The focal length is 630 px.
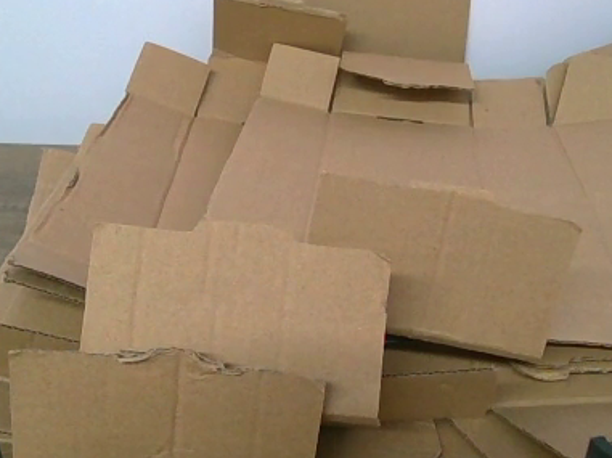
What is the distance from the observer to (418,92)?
433 mm

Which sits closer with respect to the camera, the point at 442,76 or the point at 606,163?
the point at 606,163

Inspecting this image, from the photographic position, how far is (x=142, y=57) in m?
0.412

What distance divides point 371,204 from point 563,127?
245 millimetres

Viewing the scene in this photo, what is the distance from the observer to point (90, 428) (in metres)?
0.172

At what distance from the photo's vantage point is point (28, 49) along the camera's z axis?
490 mm

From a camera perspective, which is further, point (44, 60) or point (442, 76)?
point (44, 60)

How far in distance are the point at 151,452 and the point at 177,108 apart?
0.281 m

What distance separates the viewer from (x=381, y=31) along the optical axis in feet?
1.477

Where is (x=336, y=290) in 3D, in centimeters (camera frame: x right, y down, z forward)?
(0.9, 1.8, 18.5)

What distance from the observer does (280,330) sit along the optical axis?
181mm

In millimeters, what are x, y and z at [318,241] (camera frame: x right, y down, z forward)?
(4, 4, 211)

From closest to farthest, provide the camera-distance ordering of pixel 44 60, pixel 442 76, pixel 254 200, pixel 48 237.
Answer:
pixel 48 237
pixel 254 200
pixel 442 76
pixel 44 60

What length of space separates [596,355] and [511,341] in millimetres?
42

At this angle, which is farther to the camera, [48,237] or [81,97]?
[81,97]

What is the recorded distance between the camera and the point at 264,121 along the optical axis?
0.384 metres

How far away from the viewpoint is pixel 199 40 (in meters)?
0.478

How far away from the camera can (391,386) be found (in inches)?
8.61

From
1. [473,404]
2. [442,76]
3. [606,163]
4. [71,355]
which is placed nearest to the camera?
[71,355]

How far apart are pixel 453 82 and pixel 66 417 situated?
32.7 centimetres

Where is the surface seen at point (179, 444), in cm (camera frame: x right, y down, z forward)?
(-3.6, 6.2, 17.6)

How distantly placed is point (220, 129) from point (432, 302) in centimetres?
22.9

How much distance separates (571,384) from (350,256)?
113 millimetres
